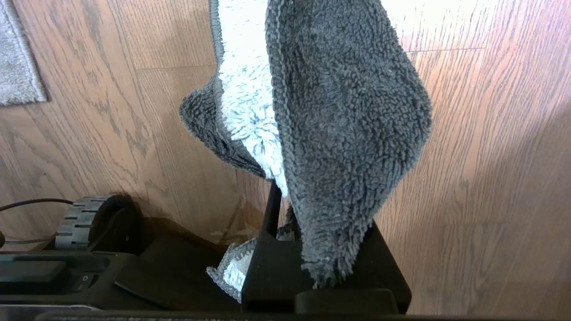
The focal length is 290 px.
Depth to pixel [473, 20], please. Report lengths in cm. Answer: 38.8
Depth order question: does pixel [48, 264] come after pixel [543, 98] going away from the camera? Reply YES or NO. Answer: NO.
Which has the larger depth value, pixel [163, 20] or pixel [547, 199]? Answer: pixel [547, 199]
Depth of pixel [548, 102] from the viewer in cm? Answer: 43.1
Looking at this photo, what's the depth of pixel [460, 34] in cm? Answer: 39.5
Estimate the distance that separates pixel [473, 20] and pixel [460, 34]. Report lengths in cm. Answer: 2.3
